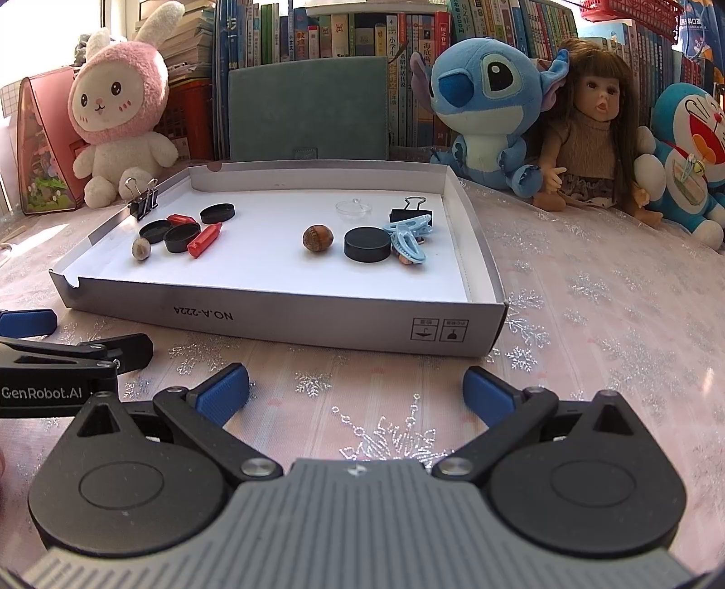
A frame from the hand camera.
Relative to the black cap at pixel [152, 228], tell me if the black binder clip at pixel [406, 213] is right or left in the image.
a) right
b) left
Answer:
a)
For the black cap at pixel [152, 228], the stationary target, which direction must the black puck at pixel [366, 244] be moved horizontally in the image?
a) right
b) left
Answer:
b)
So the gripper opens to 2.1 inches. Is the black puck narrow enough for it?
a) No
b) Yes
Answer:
b)
